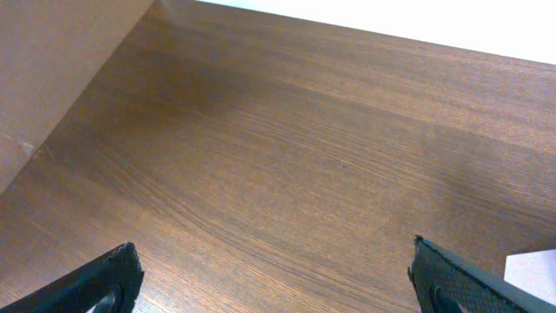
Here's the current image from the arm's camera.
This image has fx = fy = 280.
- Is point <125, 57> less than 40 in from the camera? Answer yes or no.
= Yes.
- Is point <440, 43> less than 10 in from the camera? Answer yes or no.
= No.
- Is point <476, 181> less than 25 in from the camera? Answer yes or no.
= Yes.
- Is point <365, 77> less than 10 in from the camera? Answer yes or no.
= No.
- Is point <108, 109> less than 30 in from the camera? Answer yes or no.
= Yes.
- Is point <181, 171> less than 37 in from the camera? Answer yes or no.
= Yes.
